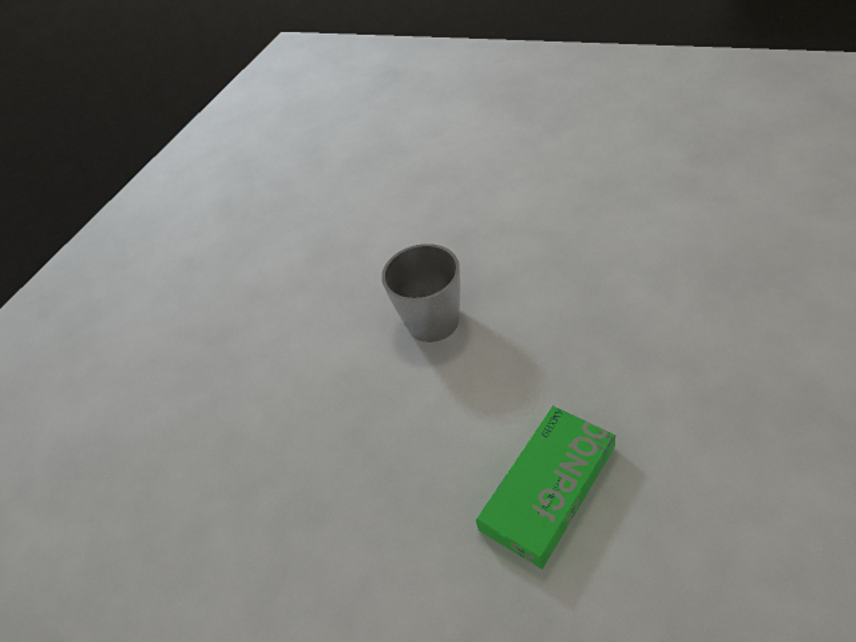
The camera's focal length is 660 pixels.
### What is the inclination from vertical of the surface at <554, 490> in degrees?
90

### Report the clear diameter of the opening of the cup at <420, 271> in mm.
45

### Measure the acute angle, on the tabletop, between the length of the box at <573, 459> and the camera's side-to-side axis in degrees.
54

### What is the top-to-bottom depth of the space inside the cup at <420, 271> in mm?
44

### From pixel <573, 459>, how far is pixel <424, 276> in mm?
160

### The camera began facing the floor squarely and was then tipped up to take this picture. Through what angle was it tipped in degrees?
42

